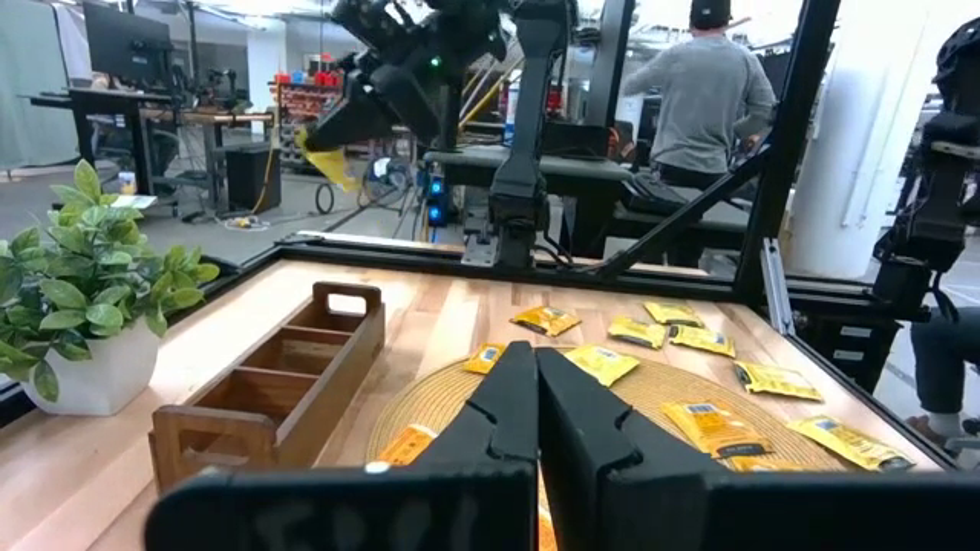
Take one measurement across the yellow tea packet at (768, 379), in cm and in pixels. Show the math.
True span ≈ 8.2 cm
Opposite edges: (738, 375), (815, 387)
Span in the image = √((815 - 738)² + (387 - 375)²) = 78 px
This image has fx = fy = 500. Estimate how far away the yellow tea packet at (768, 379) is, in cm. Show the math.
Depth = focal length · true span / span in the image = 500 · 8.2 / 78 = 52.6 cm
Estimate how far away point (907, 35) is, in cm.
281.8
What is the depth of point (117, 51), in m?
3.067
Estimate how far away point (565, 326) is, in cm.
64.9
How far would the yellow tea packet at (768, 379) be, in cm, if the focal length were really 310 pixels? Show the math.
Depth = focal length · true span / span in the image = 310 · 8.2 / 78 = 32.6 cm
